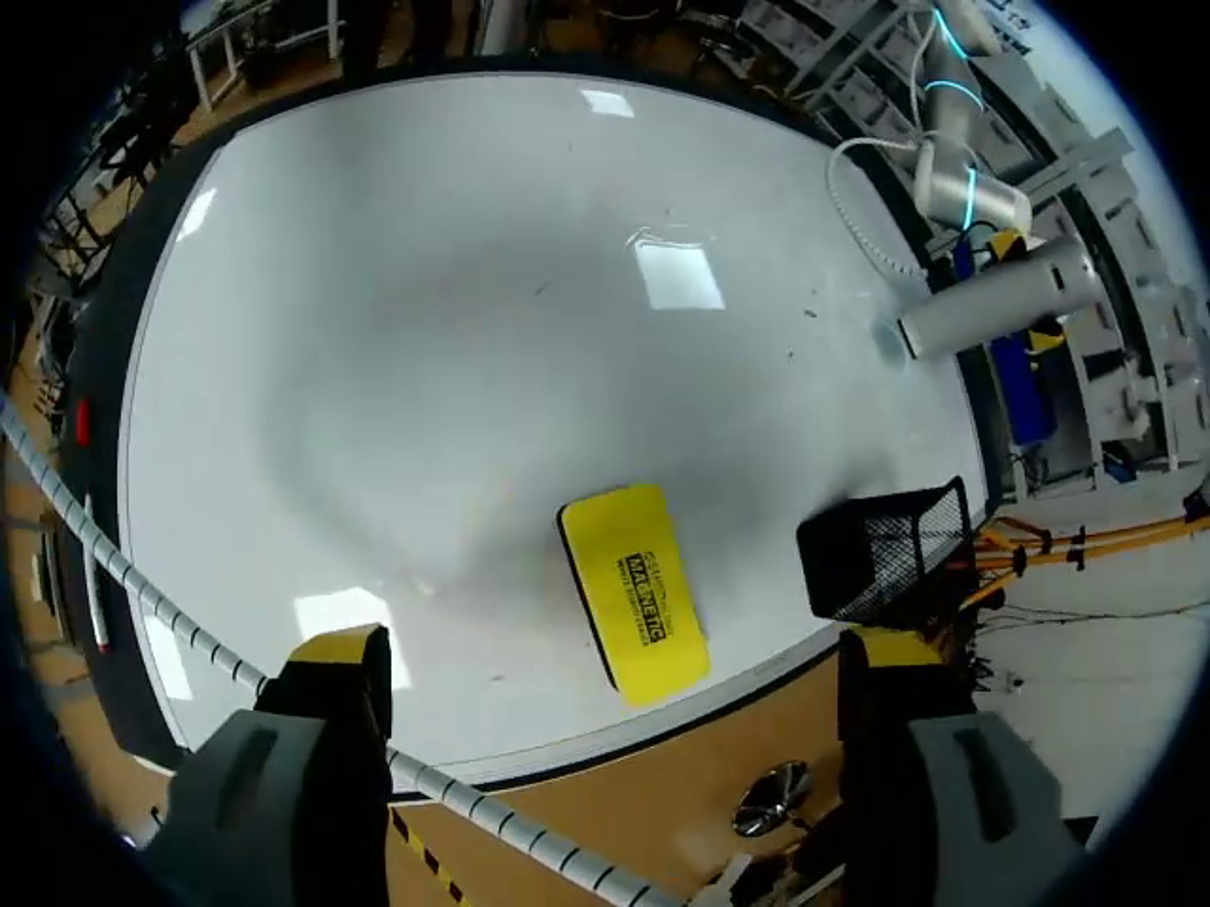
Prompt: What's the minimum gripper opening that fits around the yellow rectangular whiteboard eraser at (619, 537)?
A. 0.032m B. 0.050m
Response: B. 0.050m

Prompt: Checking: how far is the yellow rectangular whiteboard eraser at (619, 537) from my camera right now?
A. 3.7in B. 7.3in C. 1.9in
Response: B. 7.3in

